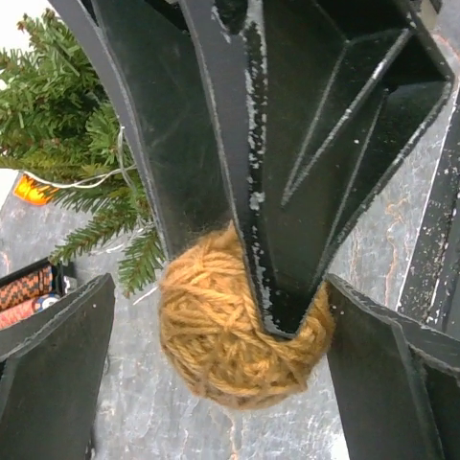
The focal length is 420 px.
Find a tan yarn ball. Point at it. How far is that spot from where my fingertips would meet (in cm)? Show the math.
Where the fingertips would meet: at (215, 283), depth ≈ 14.9 cm
Tan yarn ball: at (241, 368), depth ≈ 11.1 cm
Ahead = object depth − fingertip depth = 11.1 − 14.9 = -3.8 cm
Right of the fingertips ≈ 0.7 cm
Down from the fingertips ≈ 1.8 cm
Total distance = √(ahead² + right² + down²) = √((-3.8)² + 0.7² + 1.8²) = 4.3 cm
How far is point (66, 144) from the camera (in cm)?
27.4
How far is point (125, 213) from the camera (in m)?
0.331
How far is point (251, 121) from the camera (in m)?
0.087
